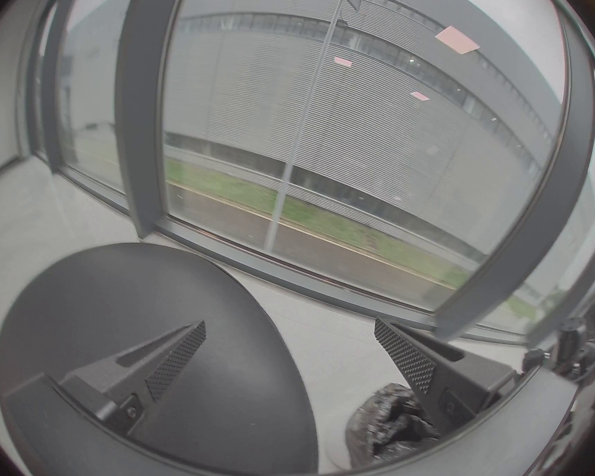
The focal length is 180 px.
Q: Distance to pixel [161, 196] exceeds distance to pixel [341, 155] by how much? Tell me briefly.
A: Roughly 6.1 inches farther from the camera.
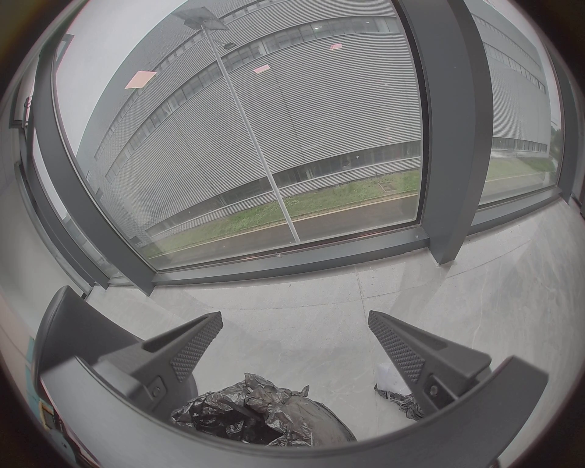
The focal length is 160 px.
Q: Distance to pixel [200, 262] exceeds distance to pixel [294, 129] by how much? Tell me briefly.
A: Roughly 13.8 inches farther from the camera.
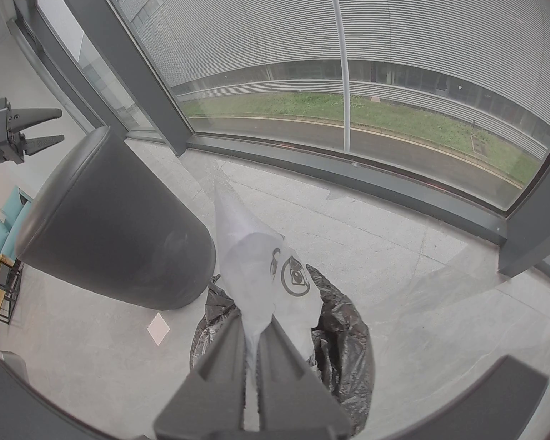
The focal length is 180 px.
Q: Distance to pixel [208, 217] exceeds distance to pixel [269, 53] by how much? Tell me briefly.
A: Roughly 9.3 inches farther from the camera.
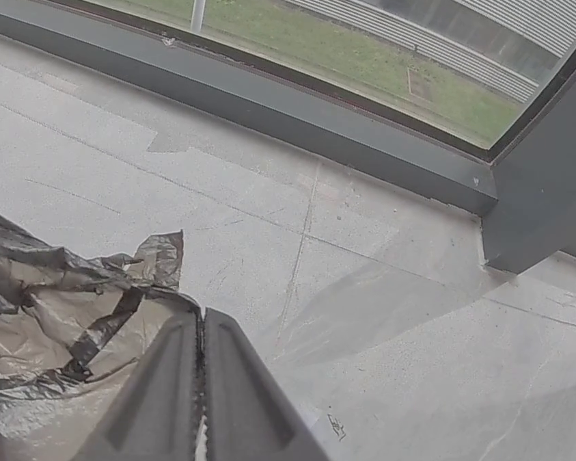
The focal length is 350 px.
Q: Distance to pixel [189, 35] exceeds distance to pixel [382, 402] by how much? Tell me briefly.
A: Roughly 2.5 inches farther from the camera.
